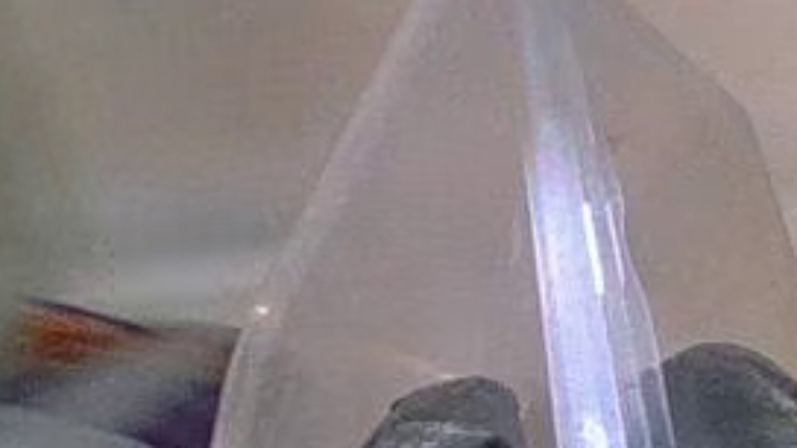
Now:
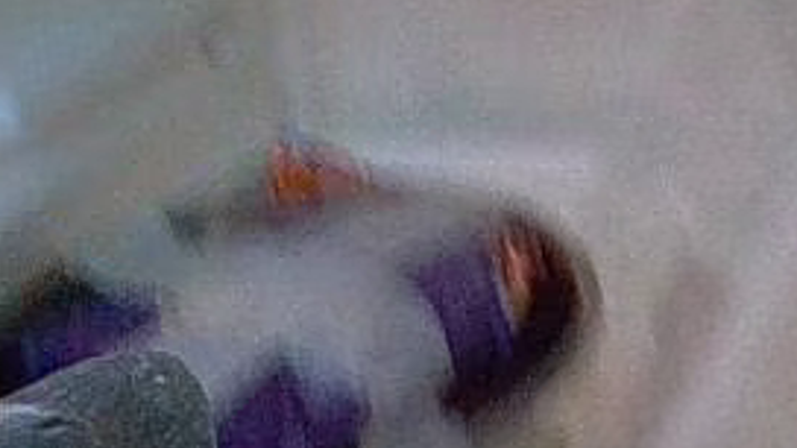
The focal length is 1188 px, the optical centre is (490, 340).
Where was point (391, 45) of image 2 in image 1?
[133, 175]
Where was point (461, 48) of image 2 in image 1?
[200, 170]
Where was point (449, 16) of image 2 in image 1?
[184, 142]
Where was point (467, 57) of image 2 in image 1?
[207, 178]
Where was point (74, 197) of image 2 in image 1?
out of view
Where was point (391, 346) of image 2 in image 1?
out of view
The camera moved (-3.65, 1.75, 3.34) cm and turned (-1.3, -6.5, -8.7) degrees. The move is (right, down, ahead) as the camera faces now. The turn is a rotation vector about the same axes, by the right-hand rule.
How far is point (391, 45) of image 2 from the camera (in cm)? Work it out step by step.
In image 1: (133, 175)
Lens distortion: small
Without the rotation = (133, 175) rotated by (1.3, 6.5, 8.7) degrees = (304, 111)
Parallax in x = 304 − 391 = -87 px
Pixels from centre = 304 − 490 = -186 px
Depth = (focal length × move right − pixels from centre × move ahead) ÷ parallax = (1188 × (-3.65) − (-186) × 3.34) ÷ (-87) = (-4336.2 − (-621.24)) ÷ (-87) = -3714.96 ÷ (-87) = 42.7 cm
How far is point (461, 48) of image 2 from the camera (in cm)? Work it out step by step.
In image 1: (200, 170)
Lens distortion: small
Without the rotation = (200, 170) rotated by (1.3, 6.5, 8.7) degrees = (369, 115)
Parallax in x = 369 − 461 = -92 px
Pixels from centre = 369 − 490 = -121 px
Depth = (focal length × move right − pixels from centre × move ahead) ÷ parallax = (1188 × (-3.65) − (-121) × 3.34) ÷ (-92) = (-4336.2 − (-404.14)) ÷ (-92) = -3932.06 ÷ (-92) = 42.7 cm
